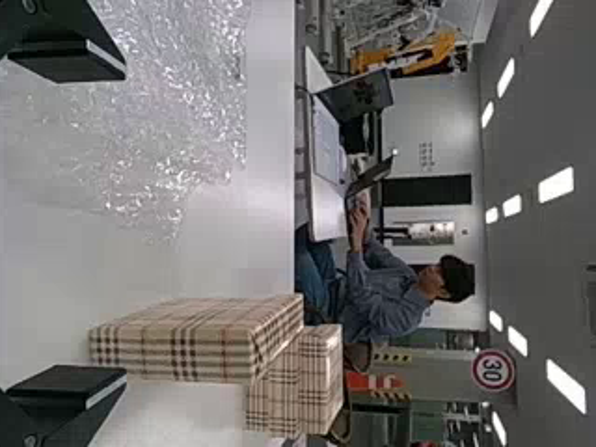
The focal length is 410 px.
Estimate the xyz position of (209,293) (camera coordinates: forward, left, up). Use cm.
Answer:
(39.0, 8.4, -6.7)

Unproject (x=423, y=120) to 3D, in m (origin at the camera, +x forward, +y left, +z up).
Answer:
(7.537, -2.387, 1.962)

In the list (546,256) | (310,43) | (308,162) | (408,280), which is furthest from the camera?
(546,256)

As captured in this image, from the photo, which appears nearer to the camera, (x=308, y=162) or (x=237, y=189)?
(x=237, y=189)

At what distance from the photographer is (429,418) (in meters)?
7.142

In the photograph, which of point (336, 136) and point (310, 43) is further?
point (310, 43)

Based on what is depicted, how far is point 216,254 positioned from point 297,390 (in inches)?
6.77

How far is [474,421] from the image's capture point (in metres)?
7.044

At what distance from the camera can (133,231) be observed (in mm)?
287

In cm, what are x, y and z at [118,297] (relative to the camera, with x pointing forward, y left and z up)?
(27.1, 11.8, -4.8)

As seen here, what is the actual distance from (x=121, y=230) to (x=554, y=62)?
18.180 feet

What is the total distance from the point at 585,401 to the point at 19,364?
493.1cm

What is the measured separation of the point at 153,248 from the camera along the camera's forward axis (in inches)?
12.17

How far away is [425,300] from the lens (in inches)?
73.15

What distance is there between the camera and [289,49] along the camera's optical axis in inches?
25.94

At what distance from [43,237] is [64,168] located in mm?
41

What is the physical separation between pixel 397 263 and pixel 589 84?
3.181m

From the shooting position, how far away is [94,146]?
0.821ft

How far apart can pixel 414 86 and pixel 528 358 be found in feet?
16.778

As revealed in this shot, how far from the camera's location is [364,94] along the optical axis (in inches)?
51.96

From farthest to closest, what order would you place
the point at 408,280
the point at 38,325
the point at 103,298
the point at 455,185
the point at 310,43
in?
the point at 455,185 > the point at 310,43 > the point at 408,280 > the point at 103,298 > the point at 38,325

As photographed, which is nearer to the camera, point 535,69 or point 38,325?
point 38,325

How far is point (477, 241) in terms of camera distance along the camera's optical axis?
7246 millimetres
